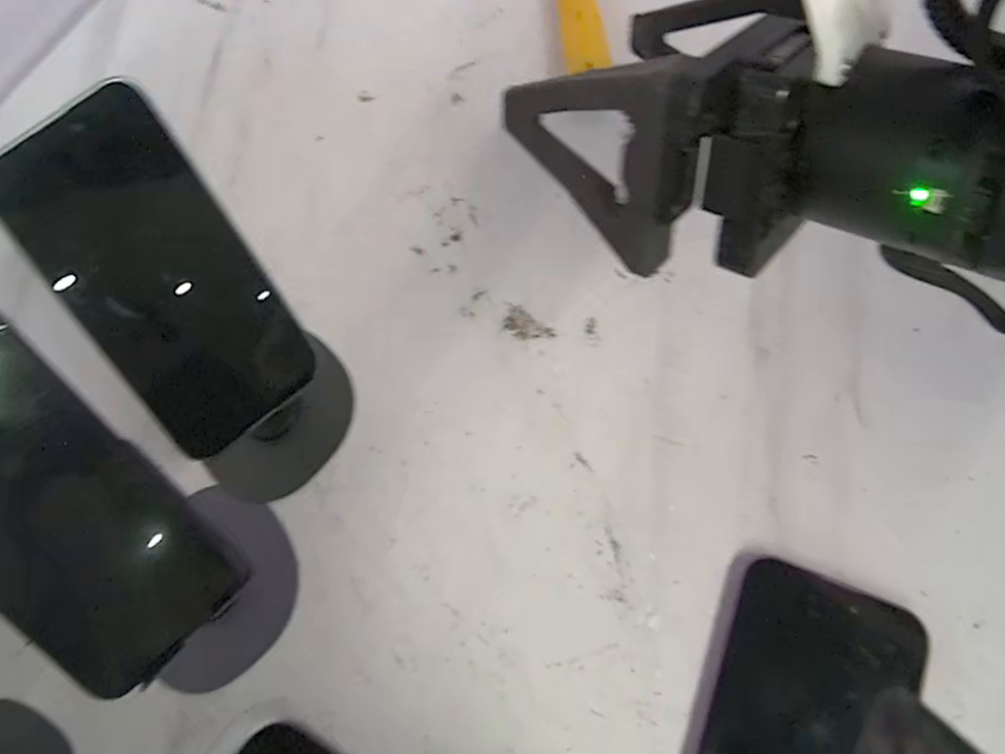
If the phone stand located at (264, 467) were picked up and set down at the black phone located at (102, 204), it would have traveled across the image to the left.
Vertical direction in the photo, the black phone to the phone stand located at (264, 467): down.
